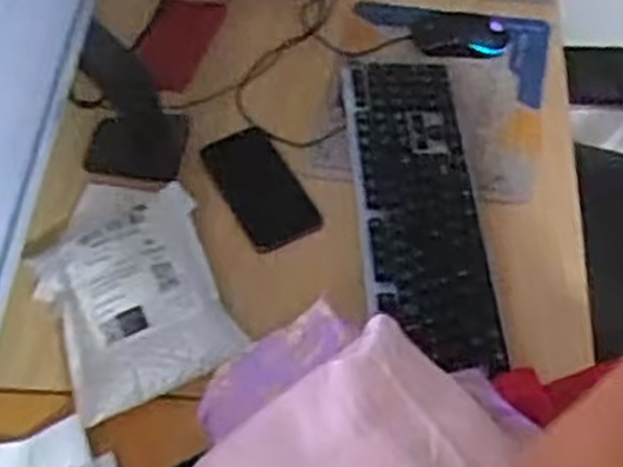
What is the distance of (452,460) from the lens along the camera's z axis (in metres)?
0.582

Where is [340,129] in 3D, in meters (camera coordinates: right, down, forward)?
(0.032, -0.115, 1.033)

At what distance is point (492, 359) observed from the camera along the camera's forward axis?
820mm

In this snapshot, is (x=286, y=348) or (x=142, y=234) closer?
(x=286, y=348)

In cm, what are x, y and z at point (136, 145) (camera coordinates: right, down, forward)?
(-19.2, -9.6, 103.5)

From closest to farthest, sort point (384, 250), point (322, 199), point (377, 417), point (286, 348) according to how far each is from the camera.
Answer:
point (377, 417) → point (286, 348) → point (384, 250) → point (322, 199)

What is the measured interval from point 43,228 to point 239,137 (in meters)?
0.228

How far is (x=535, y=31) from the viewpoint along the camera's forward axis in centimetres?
113.6

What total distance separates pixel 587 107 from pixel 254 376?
103.9cm

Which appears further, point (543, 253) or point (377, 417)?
point (543, 253)

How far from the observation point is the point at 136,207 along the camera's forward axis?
2.989ft

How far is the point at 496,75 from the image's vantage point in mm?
1093

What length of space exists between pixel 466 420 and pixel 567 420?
5.82 inches

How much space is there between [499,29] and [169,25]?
1.363ft

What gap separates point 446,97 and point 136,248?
15.59 inches

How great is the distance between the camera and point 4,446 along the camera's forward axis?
2.596 feet

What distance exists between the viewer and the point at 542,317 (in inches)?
35.07

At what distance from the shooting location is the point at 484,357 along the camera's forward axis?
824 mm

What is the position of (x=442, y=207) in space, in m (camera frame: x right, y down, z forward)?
(0.132, -0.026, 0.943)

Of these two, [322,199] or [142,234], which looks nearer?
[142,234]

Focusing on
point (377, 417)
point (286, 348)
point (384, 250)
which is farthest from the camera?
point (384, 250)

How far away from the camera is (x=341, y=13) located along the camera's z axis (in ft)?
3.817

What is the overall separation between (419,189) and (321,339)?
0.910 feet
